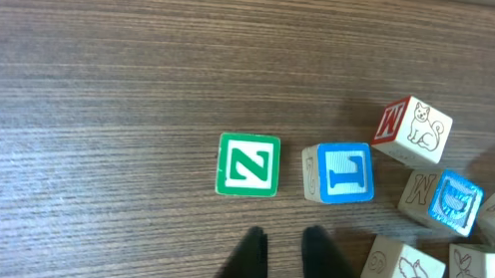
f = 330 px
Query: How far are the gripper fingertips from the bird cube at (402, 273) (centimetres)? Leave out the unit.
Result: 10.3
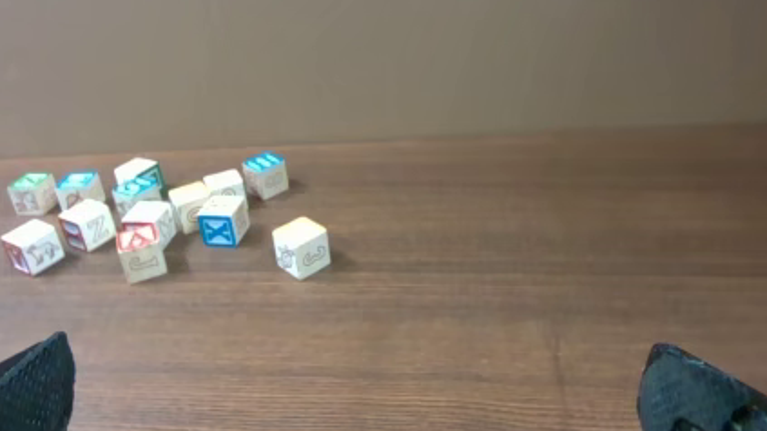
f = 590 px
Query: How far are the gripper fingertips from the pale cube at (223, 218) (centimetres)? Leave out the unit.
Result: 37.8
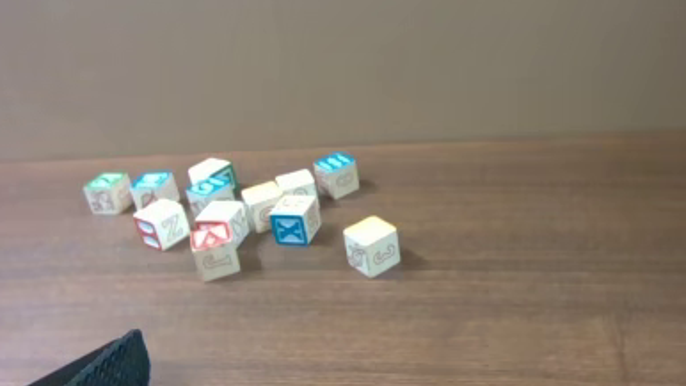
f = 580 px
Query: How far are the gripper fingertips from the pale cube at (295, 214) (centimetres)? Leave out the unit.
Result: 37.7
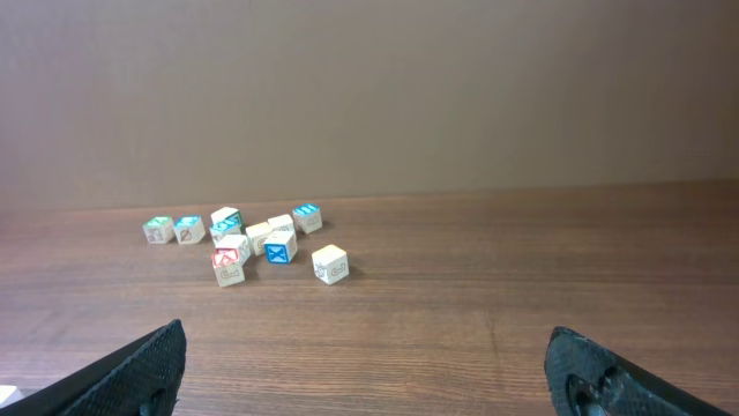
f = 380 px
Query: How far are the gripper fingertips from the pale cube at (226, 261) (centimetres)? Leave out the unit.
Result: 37.6
